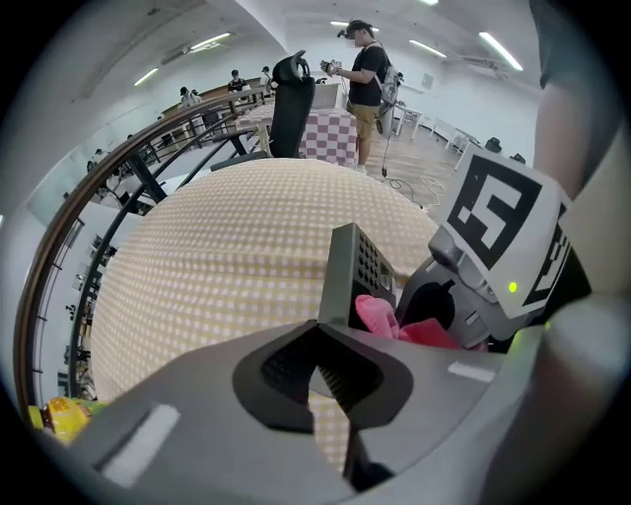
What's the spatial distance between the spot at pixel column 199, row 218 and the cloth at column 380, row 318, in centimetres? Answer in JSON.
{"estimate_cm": 43.9}
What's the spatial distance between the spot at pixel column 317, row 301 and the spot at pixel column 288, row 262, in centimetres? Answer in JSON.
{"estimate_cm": 8.8}
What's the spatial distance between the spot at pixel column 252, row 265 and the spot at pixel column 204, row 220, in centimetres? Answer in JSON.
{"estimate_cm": 20.3}
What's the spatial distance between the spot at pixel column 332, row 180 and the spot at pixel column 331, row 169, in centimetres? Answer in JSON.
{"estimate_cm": 7.3}
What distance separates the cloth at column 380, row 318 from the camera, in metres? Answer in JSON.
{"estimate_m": 0.104}
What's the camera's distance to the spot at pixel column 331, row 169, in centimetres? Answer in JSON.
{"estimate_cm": 45.1}
